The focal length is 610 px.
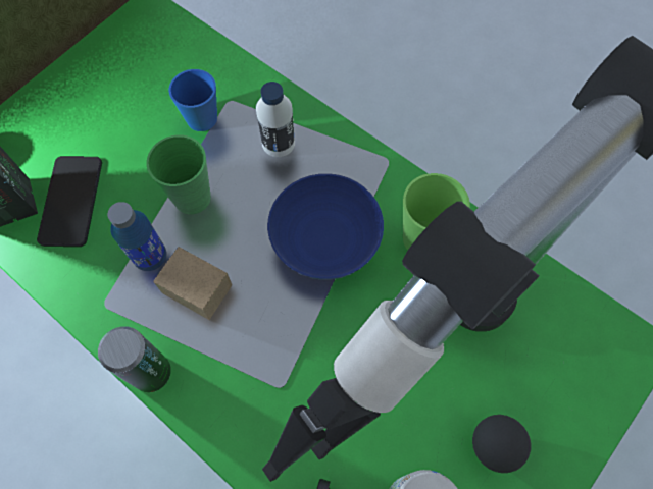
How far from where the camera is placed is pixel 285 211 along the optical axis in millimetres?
862

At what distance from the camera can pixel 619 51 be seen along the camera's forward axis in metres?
0.487

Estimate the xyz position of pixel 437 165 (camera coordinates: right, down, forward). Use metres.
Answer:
(0.293, -0.209, 1.629)

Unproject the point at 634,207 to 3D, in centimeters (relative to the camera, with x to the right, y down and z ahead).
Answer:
(78.2, -9.5, 157.9)

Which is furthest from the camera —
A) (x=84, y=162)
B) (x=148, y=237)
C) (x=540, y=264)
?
(x=84, y=162)

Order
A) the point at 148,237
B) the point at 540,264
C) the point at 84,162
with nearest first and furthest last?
the point at 148,237, the point at 540,264, the point at 84,162

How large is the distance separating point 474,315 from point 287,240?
436 mm

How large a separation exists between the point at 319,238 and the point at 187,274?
193mm

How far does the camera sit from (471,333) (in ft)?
2.696

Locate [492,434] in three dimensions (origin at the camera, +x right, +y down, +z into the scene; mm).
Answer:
(191, 219, 711)

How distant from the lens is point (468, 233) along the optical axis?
461 mm

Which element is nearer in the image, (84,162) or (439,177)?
(439,177)

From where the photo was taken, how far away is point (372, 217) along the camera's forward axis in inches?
33.56

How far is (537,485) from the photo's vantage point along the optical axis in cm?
74.7

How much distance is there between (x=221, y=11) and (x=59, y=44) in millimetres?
921

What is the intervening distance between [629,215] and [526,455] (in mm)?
1060

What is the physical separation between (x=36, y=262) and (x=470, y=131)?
3.897ft

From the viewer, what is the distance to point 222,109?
96.2 cm

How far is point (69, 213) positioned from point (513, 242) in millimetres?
665

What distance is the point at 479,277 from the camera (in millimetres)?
450

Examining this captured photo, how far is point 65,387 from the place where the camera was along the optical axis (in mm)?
1395
